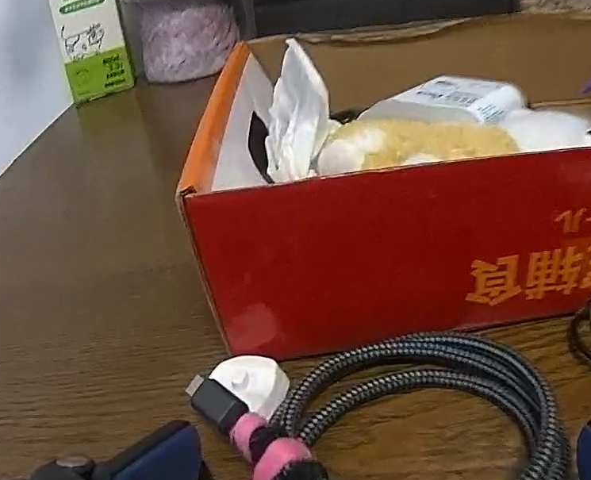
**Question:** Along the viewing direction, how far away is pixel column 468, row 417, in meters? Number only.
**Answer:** 0.176

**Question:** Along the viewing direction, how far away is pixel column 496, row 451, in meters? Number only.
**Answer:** 0.163

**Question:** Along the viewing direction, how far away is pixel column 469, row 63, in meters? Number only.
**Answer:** 0.374

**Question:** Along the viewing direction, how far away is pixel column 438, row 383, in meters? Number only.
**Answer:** 0.187

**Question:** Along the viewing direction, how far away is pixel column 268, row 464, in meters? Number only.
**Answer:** 0.152

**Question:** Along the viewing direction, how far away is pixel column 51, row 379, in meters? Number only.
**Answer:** 0.232

